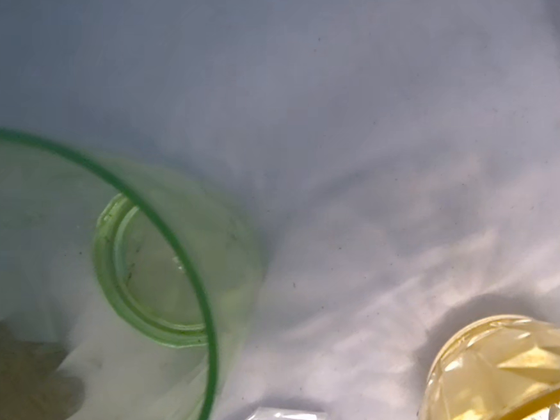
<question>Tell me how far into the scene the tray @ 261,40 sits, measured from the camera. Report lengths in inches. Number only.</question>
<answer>6</answer>
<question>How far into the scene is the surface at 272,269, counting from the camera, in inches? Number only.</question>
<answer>6</answer>
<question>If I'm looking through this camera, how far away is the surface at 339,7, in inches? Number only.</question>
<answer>6</answer>
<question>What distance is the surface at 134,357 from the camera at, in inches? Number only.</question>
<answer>7</answer>
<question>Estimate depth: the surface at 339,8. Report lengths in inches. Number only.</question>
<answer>6</answer>
